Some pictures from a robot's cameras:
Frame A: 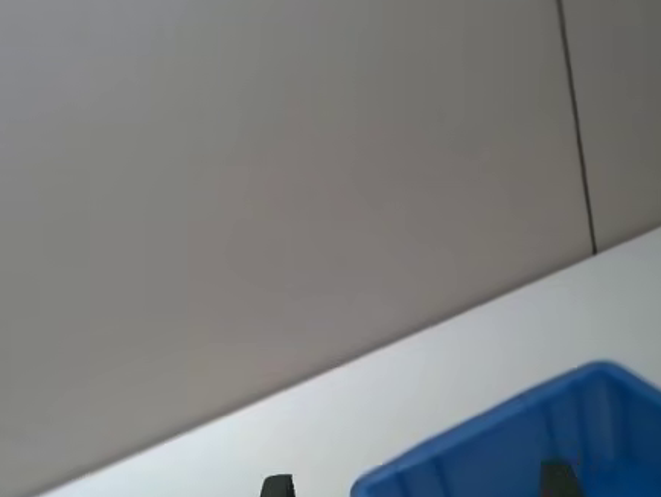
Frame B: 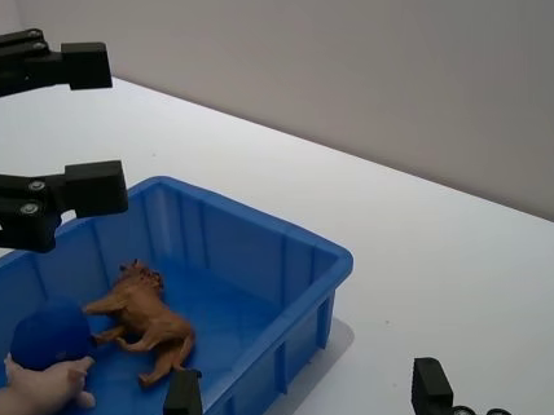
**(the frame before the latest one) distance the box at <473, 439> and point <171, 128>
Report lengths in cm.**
33.6 cm

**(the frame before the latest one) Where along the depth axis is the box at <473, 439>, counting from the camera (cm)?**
32.2 cm

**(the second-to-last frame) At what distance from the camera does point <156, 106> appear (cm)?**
49.0 cm

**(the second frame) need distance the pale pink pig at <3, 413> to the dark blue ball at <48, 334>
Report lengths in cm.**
5.1 cm

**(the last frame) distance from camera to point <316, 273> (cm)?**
33.9 cm

